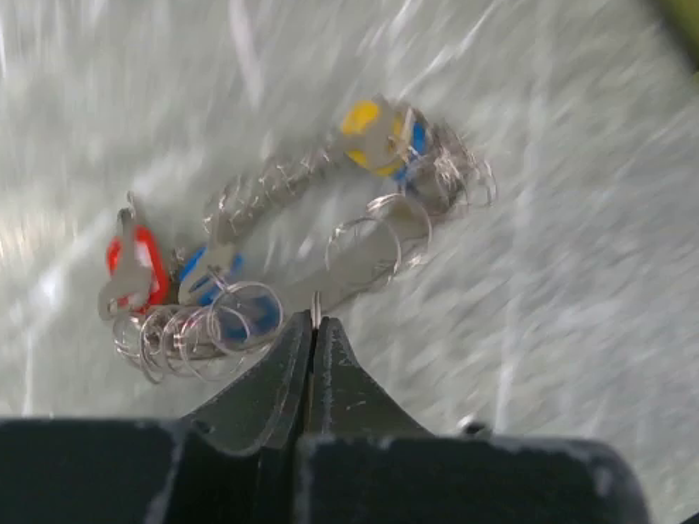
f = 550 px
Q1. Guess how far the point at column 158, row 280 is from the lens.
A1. approx. 24.7 cm

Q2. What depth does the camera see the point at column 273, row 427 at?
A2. approx. 7.7 cm

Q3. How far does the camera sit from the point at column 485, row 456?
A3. approx. 3.3 cm

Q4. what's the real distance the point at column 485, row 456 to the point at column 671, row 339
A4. approx. 43.6 cm

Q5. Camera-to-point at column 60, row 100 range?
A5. approx. 24.7 cm

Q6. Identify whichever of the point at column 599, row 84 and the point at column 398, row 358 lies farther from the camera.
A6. the point at column 599, row 84

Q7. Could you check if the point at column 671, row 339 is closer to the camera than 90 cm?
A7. yes

